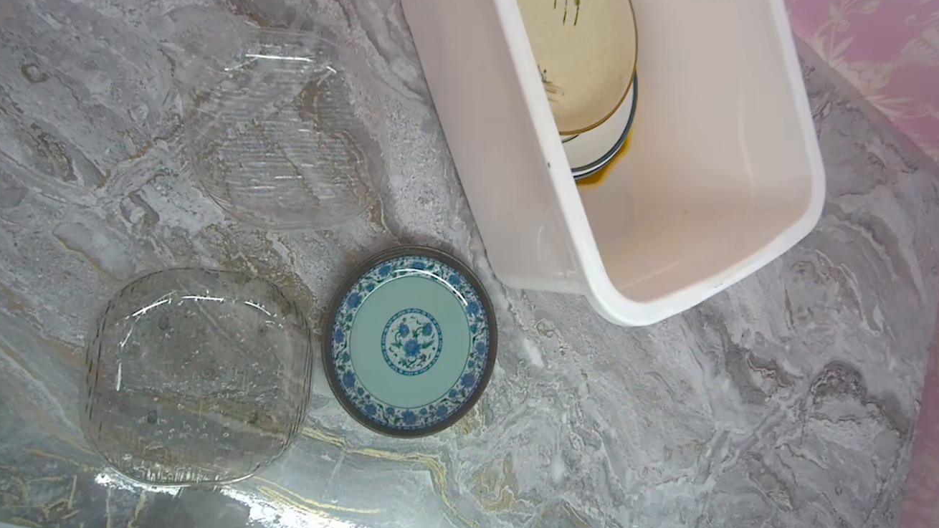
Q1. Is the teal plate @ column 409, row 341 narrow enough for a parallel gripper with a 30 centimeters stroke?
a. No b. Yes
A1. b

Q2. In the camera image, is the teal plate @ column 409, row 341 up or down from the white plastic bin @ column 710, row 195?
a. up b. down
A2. b

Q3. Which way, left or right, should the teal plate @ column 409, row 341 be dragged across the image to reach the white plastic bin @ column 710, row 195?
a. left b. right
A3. b

